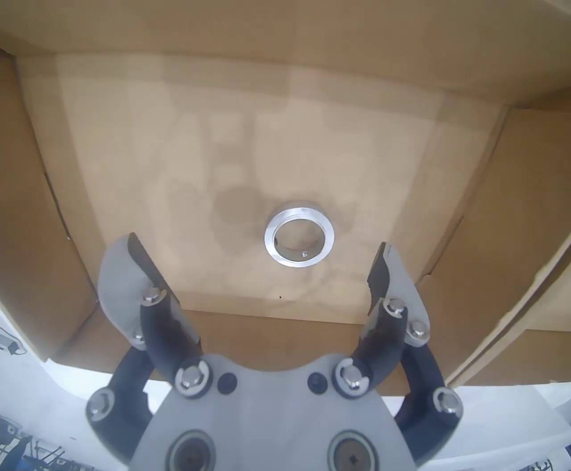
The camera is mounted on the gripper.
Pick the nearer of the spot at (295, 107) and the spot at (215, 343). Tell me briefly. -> The spot at (295, 107) is the nearer one.
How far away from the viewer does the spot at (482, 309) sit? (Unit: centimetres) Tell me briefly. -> 12.9 cm from the camera.
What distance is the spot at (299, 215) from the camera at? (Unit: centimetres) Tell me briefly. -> The depth is 14.8 cm.
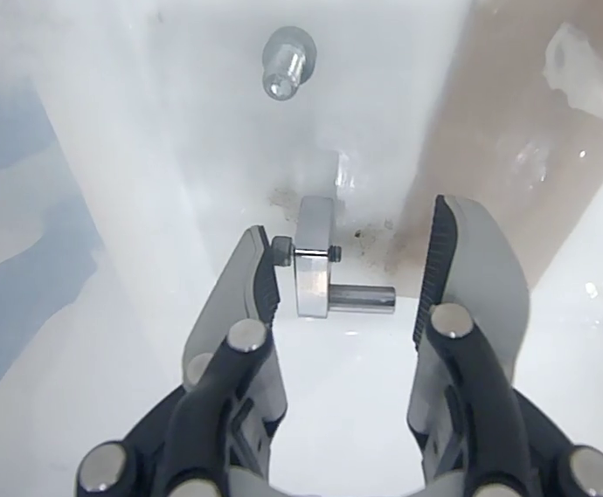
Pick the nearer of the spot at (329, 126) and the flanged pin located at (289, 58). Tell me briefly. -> The flanged pin located at (289, 58) is the nearer one.
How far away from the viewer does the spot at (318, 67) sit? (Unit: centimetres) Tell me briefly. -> 10.4 cm from the camera.
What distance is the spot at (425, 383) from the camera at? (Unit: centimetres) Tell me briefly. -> The depth is 8.5 cm.
